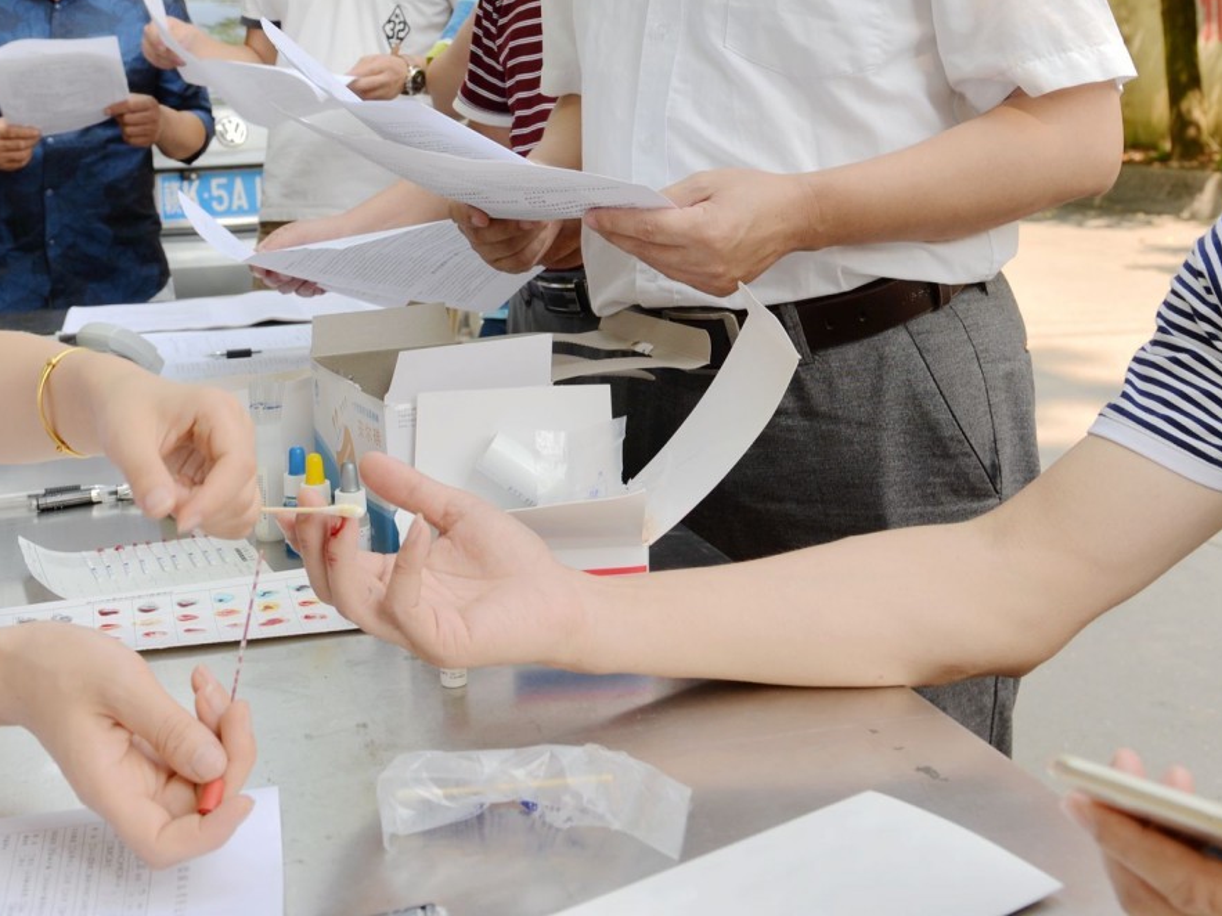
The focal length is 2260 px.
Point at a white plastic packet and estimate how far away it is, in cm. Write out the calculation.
Location: (536, 792)
Opposite edges: (377, 785), (687, 800)
Apparent size = sqrt((687 - 377)^2 + (800 - 785)^2) = 310 px
True size ≈ 15.3 cm
Depth = focal length * true size / apparent size = 2260 * 15.3 / 310 = 111.5 cm
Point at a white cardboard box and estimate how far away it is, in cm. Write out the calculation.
Location: (527, 364)
Opposite edges: (316, 381), (756, 433)
Apparent size = sqrt((756 - 316)^2 + (433 - 381)^2) = 443 px
True size ≈ 27.8 cm
Depth = focal length * true size / apparent size = 2260 * 27.8 / 443 = 141.8 cm
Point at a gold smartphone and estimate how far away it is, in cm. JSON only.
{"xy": [1218, 826], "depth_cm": 84.9}
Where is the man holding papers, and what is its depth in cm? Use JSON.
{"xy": [804, 28], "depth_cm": 157.4}
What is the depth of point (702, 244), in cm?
141.9
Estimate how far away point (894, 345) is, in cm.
154.1
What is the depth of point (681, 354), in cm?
159.0
